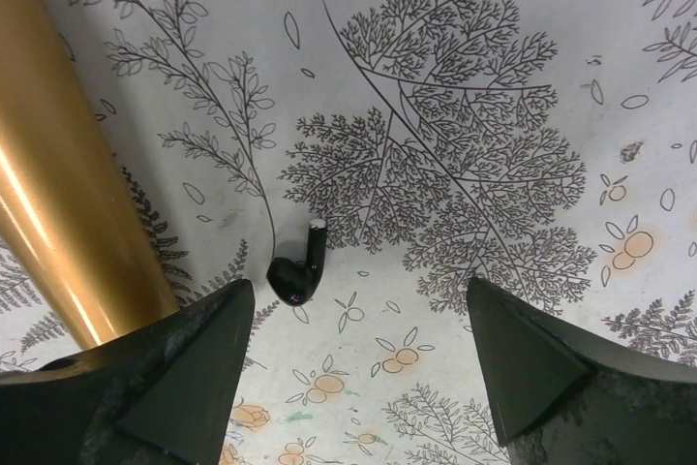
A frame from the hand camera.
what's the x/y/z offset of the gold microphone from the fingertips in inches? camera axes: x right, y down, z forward (-3.1, -1.4, -2.0)
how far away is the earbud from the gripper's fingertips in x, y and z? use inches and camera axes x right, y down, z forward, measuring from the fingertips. (-0.9, -0.2, -0.1)
